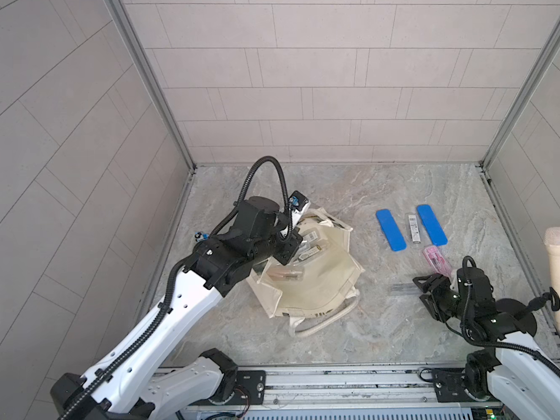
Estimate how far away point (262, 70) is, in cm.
95.6
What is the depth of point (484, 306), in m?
0.648
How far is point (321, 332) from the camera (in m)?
0.816
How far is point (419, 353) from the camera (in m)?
0.788
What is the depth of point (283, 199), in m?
0.592
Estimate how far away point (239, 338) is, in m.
0.807
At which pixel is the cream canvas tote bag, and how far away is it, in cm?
(317, 289), 83.2 cm
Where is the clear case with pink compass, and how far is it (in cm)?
(277, 273), 88.2 cm
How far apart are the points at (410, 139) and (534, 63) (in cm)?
43.3
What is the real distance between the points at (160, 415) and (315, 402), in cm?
35.4
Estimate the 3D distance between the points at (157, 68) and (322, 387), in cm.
100.0
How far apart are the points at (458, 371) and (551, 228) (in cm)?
40.1
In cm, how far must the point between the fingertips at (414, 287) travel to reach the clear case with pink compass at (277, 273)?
38.4
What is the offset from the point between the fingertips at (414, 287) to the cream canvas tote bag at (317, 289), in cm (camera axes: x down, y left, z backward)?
0.0, 26.4, 1.9
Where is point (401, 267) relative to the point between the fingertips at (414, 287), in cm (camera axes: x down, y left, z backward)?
-3.2, 1.3, -8.8
